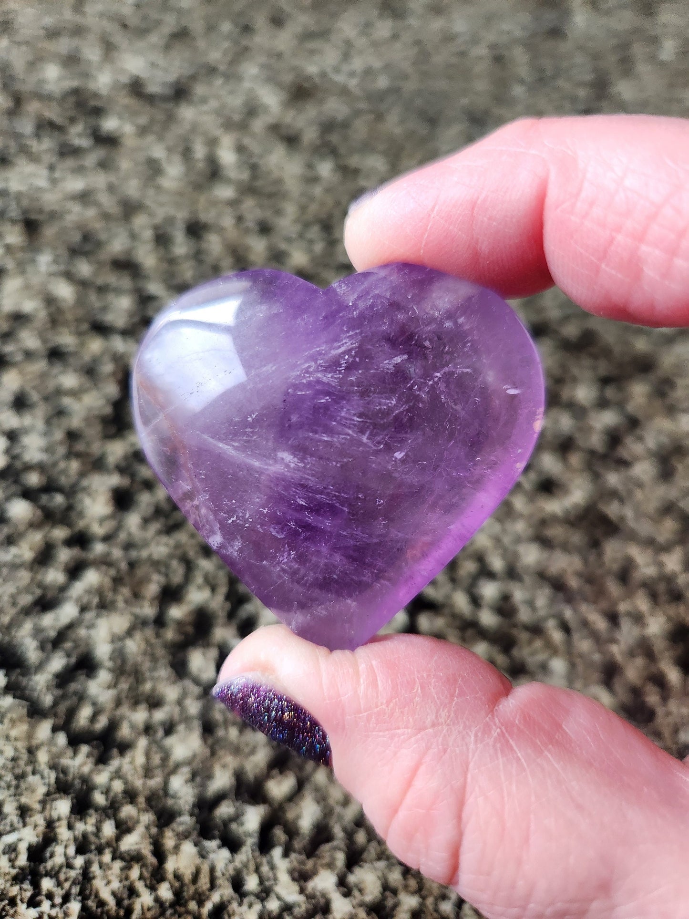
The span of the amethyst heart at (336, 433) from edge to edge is 4.3 centimetres.
